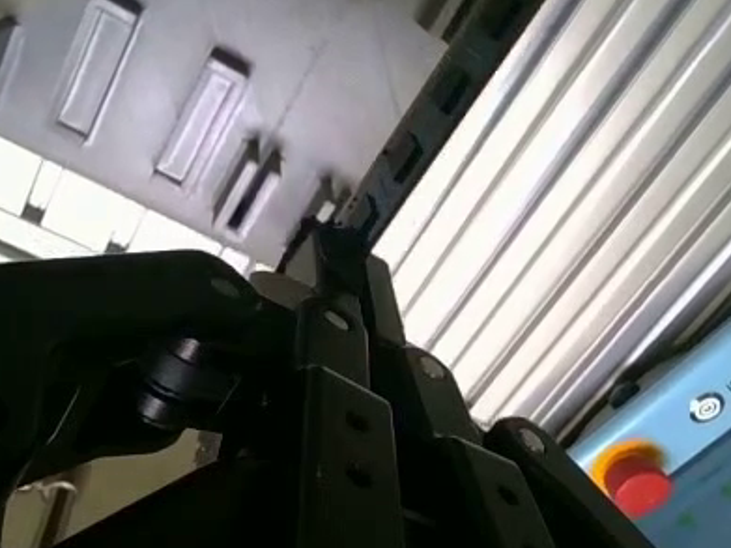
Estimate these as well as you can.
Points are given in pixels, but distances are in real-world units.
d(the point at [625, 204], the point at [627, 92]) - 5 centimeters
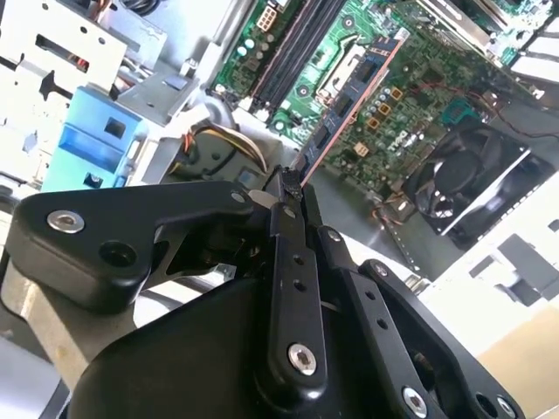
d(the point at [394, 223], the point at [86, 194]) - 34 centimeters
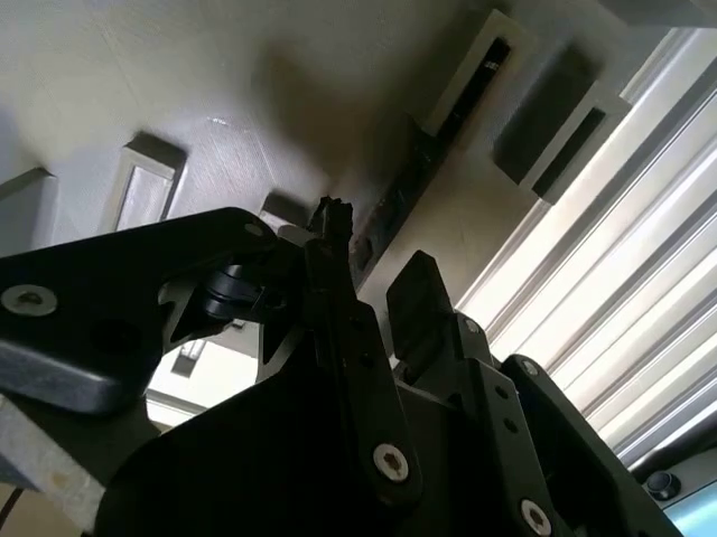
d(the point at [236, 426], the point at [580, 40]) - 15 centimeters
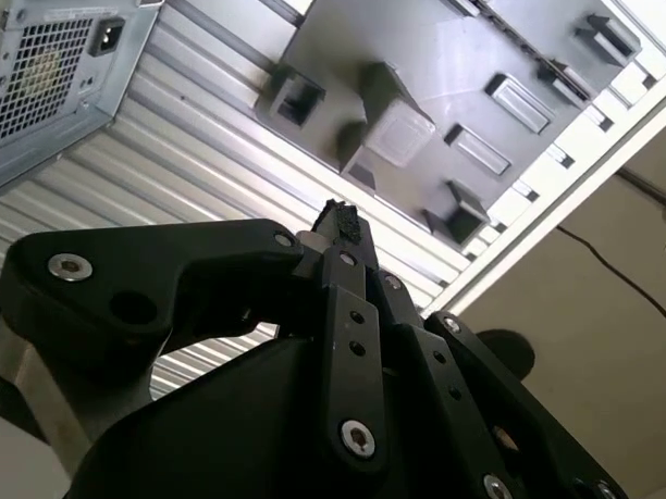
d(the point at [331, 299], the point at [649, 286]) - 176 centimeters
